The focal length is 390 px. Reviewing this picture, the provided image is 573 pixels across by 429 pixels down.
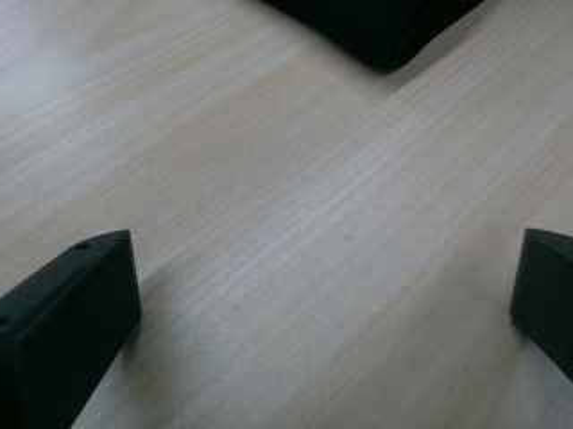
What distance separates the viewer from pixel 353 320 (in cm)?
10.2

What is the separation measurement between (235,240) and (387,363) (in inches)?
2.07

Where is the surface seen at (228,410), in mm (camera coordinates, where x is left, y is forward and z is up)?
(14, 92, -46)

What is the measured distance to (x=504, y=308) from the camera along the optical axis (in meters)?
0.105

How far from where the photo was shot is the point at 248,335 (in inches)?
3.95

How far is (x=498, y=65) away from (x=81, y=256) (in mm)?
153

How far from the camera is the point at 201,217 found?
0.116m

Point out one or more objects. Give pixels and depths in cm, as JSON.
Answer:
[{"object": "cloth", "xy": [380, 31], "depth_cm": 14.2}]

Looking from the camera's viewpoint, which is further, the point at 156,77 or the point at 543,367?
the point at 156,77

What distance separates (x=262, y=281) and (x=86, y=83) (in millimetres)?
98

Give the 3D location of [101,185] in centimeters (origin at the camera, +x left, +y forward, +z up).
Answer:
(5.7, 12.1, 0.9)

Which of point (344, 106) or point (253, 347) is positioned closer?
point (253, 347)

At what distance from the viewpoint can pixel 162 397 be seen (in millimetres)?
94

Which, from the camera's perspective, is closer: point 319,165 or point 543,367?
point 543,367

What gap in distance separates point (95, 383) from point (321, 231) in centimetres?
6.7

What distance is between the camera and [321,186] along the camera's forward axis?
0.121 m

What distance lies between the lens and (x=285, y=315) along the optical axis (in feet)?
0.337

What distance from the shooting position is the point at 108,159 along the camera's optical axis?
12.5cm
